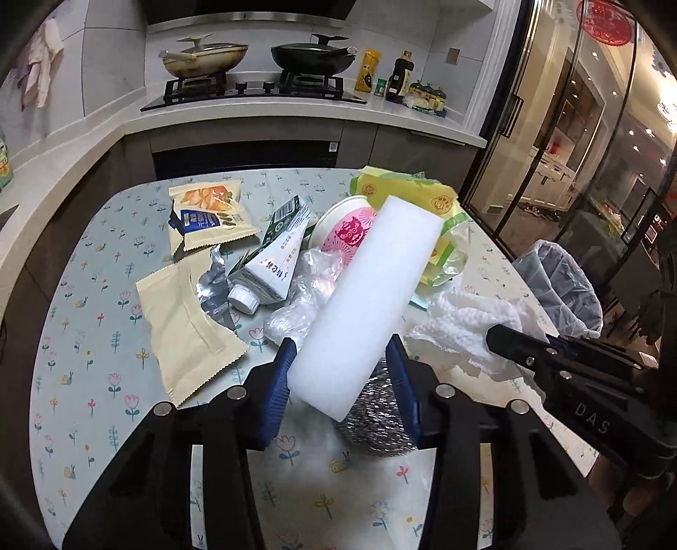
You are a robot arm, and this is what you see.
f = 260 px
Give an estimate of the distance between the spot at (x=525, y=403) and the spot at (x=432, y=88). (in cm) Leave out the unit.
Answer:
138.2
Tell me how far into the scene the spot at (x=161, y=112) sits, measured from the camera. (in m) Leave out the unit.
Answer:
0.492
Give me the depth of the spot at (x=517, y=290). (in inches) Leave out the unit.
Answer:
12.8
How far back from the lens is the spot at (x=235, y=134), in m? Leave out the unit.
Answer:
0.635
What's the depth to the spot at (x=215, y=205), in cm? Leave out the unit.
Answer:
30.9
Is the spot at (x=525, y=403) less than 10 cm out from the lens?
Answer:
Yes
